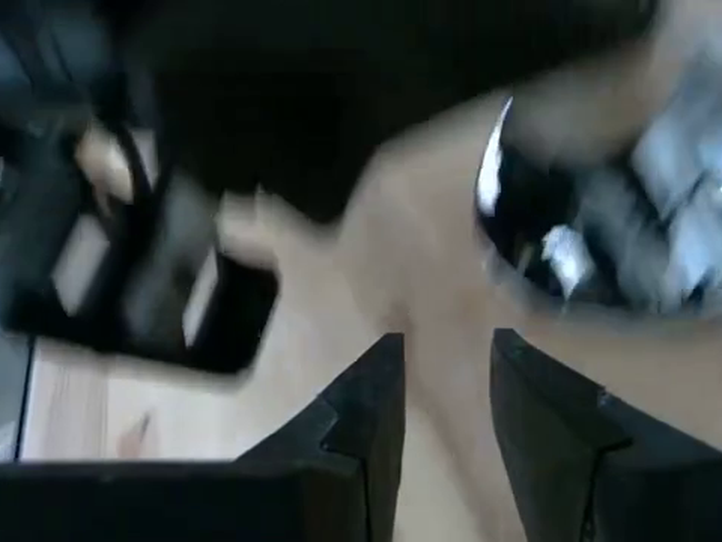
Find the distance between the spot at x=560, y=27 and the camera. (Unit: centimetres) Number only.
7.4
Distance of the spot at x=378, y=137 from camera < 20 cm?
yes
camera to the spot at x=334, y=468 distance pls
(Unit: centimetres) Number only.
4.3
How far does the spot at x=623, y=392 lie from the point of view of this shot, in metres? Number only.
0.125
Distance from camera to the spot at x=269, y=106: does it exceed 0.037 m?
yes
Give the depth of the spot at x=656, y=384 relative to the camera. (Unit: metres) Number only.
0.120
